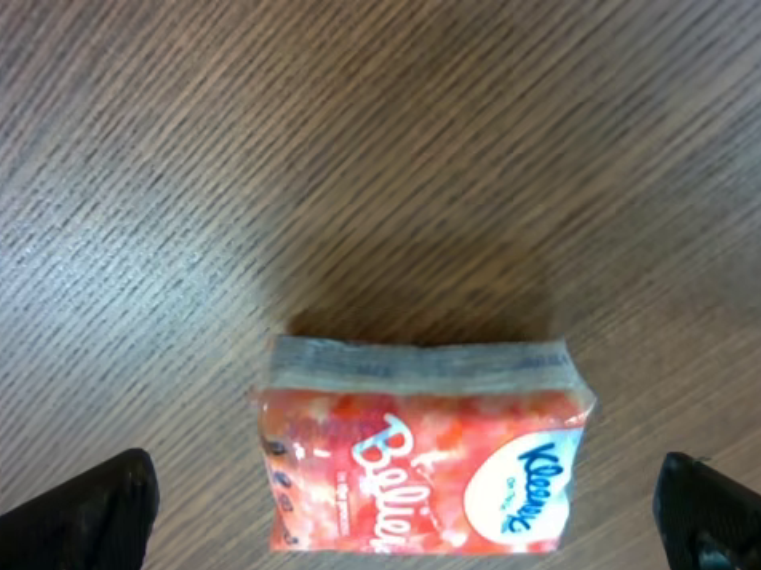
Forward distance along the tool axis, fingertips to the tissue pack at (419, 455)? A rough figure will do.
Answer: approximately 1 centimeter
